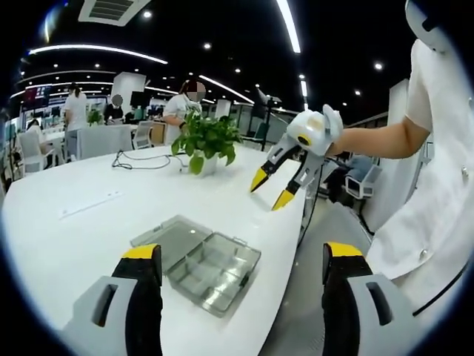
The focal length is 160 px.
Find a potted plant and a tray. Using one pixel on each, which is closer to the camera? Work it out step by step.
Potted plant: at (208, 139), depth: about 67.8 cm
Tray: at (211, 274), depth: about 26.3 cm
Depths: 26.3 < 67.8
Closer to the camera: tray
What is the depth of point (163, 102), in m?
4.972
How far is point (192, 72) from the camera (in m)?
4.067
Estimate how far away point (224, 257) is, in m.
0.314
